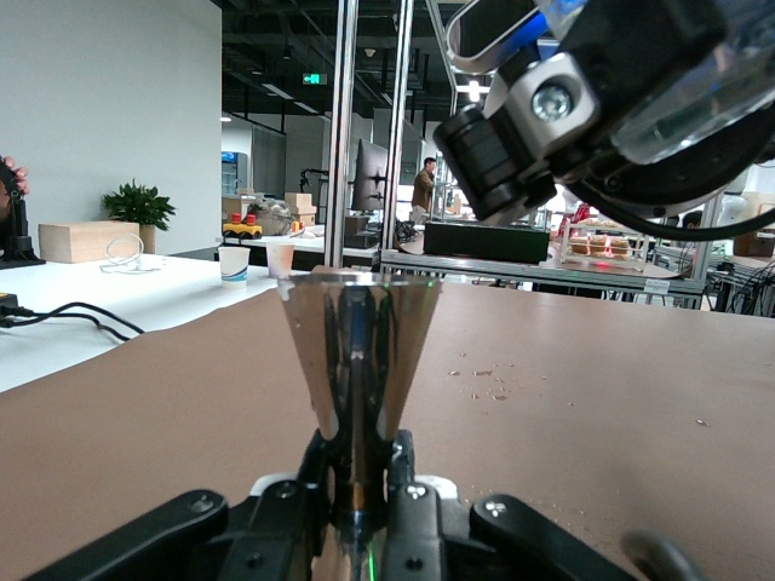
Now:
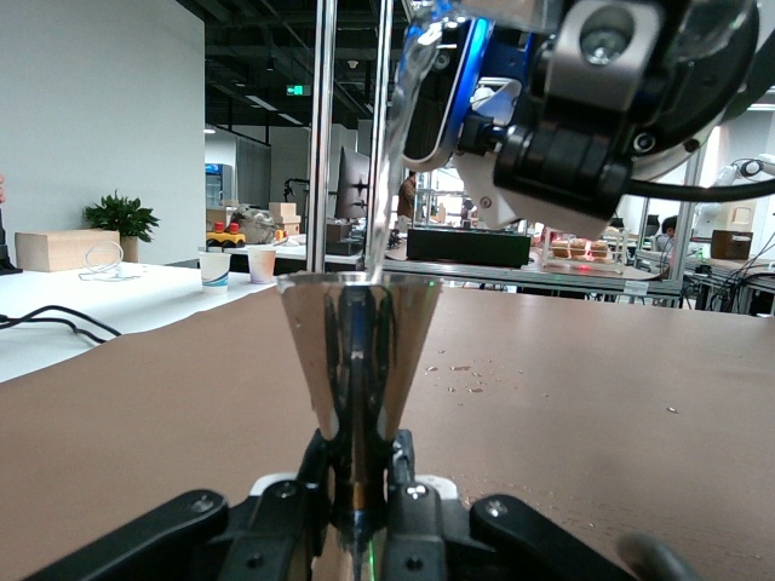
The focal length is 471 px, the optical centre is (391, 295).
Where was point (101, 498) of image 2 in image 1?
[132, 507]
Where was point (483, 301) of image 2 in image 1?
[501, 300]
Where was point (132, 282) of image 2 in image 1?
[152, 275]
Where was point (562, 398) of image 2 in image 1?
[588, 408]
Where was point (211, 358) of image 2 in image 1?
[233, 359]
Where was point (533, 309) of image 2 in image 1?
[551, 309]
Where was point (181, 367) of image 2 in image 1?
[204, 367]
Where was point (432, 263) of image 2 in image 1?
[449, 258]
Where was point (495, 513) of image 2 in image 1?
on the gripper
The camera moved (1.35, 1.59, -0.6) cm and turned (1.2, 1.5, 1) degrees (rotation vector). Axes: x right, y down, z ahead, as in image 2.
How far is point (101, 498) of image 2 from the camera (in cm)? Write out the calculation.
Same point in image 1: (132, 507)
Lens distortion: small
Without the rotation = (132, 507) rotated by (-1.2, -1.5, -1) degrees = (117, 527)
Shift in y = 527 - 498 = 29 px
Pixels from centre = 527 - 295 = 232 px
Depth = (focal length * move down - pixels from centre * move ahead) / shift = (471 * 1.59 - 232 * (-0.6)) / 29 = (748.89 - (-139.2)) / 29 = 888.09 / 29 = 30.6 cm
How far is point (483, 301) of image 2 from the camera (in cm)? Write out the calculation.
Same point in image 1: (501, 300)
Lens distortion: small
Without the rotation = (501, 300) rotated by (-1.2, -1.5, -1) degrees = (488, 308)
Shift in y = 308 - 301 = 7 px, too small to triangulate
Estimated depth ~ 107.3 cm
